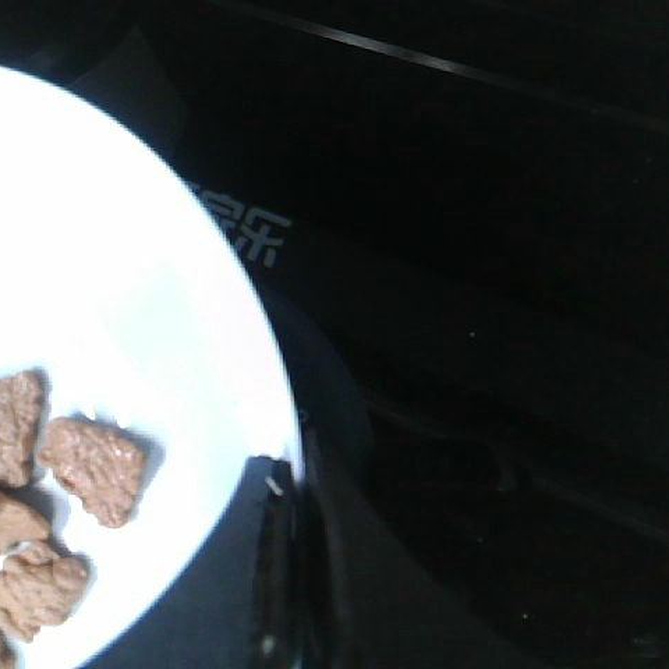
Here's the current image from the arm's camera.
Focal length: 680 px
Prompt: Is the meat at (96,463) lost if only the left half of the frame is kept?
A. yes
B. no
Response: B. no

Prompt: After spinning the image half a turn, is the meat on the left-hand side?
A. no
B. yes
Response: A. no

